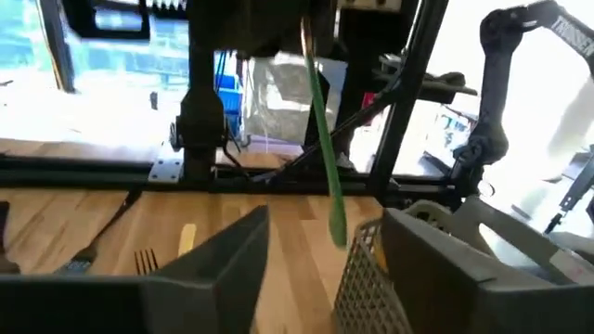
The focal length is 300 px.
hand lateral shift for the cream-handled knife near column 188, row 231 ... left: 18.0 centimetres
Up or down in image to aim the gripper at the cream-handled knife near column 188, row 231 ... down
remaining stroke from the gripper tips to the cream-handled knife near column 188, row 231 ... 30.0 centimetres
